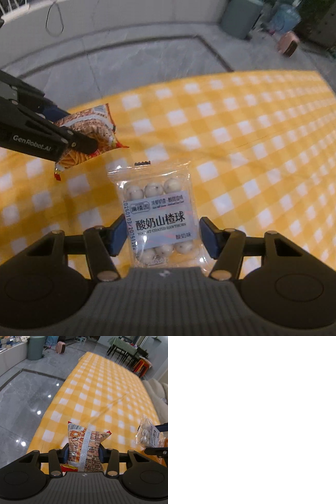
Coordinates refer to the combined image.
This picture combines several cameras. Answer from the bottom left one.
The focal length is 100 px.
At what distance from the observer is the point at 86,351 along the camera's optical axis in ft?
6.77

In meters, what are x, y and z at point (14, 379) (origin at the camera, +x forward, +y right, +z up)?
(0.808, -0.776, 0.458)

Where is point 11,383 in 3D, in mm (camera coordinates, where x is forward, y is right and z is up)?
(763, -782, 395)

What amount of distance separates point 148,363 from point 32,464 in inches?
116.16

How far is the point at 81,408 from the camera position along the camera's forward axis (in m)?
0.31

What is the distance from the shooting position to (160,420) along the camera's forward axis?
0.63 metres

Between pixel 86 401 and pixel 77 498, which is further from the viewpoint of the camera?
pixel 86 401

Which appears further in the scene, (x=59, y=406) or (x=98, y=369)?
(x=98, y=369)

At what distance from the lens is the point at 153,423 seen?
0.44 meters

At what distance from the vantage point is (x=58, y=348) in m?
1.40

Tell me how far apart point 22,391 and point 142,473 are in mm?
1004

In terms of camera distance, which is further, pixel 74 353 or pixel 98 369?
pixel 74 353

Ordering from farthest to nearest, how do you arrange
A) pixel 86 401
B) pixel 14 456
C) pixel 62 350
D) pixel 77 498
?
pixel 62 350 → pixel 14 456 → pixel 86 401 → pixel 77 498

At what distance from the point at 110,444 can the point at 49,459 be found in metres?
0.23

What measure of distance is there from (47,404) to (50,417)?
577mm

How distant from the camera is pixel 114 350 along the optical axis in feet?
9.17

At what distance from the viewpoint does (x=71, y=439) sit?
5.50 inches

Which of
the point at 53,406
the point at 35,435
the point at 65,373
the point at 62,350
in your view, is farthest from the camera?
the point at 62,350

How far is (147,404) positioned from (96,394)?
40.4 centimetres

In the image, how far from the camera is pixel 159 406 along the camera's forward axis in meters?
0.71

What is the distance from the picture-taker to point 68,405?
301 millimetres

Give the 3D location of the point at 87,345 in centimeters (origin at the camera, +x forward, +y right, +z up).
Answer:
(266.4, 11.5, 265.7)

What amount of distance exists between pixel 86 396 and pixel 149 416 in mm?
376
